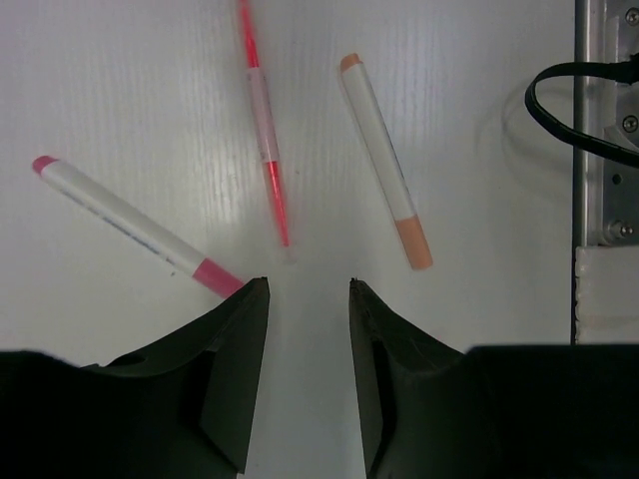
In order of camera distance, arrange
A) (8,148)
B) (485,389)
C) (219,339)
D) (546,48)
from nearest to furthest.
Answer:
(485,389) → (219,339) → (8,148) → (546,48)

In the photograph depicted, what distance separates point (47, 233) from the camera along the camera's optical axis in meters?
0.196

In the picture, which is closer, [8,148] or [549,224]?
[8,148]

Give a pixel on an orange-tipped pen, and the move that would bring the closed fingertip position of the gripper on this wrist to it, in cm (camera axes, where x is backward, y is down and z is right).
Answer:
(384, 161), offset (-6.5, -6.2, 4.0)

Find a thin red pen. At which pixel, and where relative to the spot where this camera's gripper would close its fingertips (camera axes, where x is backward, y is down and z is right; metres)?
(265, 140), offset (-0.057, -0.071, -0.024)

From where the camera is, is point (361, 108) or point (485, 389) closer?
point (485, 389)

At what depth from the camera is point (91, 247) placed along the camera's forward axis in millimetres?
200

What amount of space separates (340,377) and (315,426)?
32mm

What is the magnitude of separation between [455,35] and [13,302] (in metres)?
0.276

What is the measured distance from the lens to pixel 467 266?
9.09 inches

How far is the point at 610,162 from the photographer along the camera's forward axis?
231mm

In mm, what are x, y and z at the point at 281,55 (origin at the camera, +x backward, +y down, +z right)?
(-207, -98, -22)

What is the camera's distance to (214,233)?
208 mm

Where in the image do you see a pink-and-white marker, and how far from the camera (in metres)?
(128, 226), 0.201 metres

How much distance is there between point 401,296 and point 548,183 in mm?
113

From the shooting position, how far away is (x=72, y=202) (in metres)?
0.197

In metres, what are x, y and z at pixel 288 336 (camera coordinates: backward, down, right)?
(-0.218, 0.054, -0.020)

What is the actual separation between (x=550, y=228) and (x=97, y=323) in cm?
26.4

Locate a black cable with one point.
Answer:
(561, 129)

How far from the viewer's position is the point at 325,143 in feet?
0.702

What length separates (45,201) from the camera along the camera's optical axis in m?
0.195
